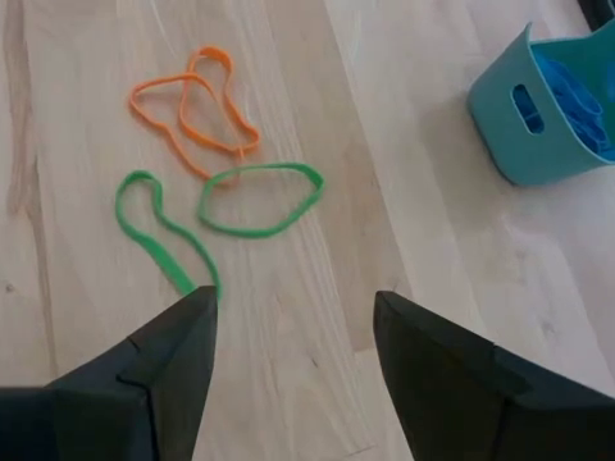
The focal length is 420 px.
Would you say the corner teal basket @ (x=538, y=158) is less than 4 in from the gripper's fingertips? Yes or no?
No.
